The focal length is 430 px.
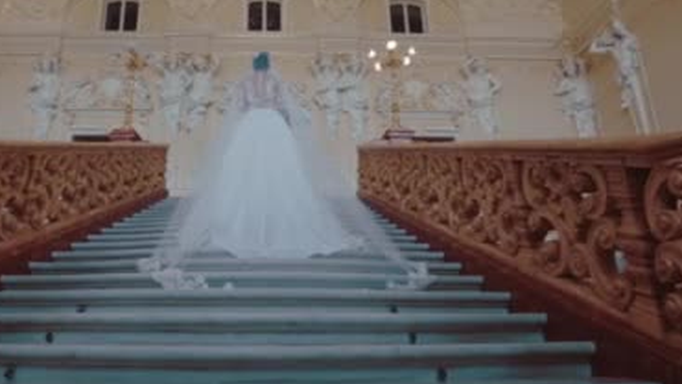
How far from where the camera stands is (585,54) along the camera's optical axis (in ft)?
37.1

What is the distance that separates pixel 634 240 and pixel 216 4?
11.3 metres

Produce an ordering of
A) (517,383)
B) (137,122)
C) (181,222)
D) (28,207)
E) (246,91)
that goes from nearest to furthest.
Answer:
1. (517,383)
2. (28,207)
3. (181,222)
4. (246,91)
5. (137,122)

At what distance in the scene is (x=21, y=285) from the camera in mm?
2298

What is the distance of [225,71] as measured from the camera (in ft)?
34.1

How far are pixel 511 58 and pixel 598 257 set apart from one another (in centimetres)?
1099

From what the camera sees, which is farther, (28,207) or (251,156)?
(251,156)

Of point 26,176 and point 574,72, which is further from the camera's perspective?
point 574,72

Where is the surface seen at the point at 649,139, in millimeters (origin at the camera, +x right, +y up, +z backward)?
(1041, 182, -1667)

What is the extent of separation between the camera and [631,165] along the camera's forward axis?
174 cm

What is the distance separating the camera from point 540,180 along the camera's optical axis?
7.61 ft

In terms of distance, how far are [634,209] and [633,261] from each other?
0.19 metres

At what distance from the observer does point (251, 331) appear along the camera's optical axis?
74.5 inches

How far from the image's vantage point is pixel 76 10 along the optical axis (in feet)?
34.2

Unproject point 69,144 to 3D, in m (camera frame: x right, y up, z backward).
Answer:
(-2.29, 0.39, -3.35)

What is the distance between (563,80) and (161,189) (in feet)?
32.6

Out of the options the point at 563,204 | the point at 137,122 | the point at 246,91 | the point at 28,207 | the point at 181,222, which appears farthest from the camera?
the point at 137,122

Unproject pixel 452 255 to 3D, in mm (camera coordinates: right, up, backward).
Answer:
(760, -454, -3250)

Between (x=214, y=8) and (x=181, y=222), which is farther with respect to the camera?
(x=214, y=8)

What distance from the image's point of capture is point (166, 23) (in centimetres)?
1068

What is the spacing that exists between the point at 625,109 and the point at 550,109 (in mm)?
1722

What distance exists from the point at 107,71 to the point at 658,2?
11753 millimetres

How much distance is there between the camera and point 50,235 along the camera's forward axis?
2.92 metres
